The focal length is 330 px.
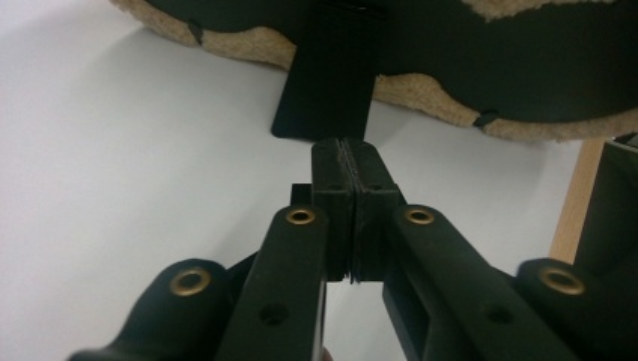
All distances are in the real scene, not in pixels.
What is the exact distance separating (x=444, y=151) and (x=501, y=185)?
0.038m

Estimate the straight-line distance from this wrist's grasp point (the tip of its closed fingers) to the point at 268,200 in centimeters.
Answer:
6.6

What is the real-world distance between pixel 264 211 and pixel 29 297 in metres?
0.099

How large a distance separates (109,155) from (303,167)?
0.324ft

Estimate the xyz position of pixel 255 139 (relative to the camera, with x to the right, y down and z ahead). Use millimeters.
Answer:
(-35, -23, 181)

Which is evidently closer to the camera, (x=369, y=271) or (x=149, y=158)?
(x=369, y=271)

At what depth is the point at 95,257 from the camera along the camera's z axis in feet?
0.461

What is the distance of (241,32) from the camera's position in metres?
0.195

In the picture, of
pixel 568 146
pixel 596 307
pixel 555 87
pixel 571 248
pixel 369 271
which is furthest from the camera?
pixel 568 146

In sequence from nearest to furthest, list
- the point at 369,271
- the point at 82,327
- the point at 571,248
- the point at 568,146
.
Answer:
the point at 369,271
the point at 82,327
the point at 571,248
the point at 568,146

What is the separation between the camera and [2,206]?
0.145 metres

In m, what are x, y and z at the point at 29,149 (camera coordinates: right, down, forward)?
(-0.143, -0.015, 0.160)

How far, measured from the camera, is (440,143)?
0.646 feet

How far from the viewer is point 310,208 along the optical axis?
0.267ft

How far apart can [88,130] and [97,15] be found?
93mm

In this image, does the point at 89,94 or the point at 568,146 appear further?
the point at 568,146

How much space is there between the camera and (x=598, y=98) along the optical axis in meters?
0.162

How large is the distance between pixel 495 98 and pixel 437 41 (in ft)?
0.162

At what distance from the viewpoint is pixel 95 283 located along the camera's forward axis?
13.5 cm

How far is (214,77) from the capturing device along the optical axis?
0.651ft

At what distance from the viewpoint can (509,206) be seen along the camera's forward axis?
0.182 meters

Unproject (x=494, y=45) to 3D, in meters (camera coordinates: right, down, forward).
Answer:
(0.084, -0.065, 0.155)

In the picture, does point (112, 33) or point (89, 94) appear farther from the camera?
point (112, 33)

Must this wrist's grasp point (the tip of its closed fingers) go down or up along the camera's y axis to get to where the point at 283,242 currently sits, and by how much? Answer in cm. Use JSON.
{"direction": "down", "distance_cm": 1.8}

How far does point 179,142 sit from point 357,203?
0.125 metres

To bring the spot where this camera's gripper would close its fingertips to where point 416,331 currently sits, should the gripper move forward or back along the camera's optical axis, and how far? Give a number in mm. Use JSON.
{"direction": "back", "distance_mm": 38}

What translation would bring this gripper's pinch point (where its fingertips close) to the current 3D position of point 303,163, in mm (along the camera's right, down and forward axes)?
(-13, -5, 70)
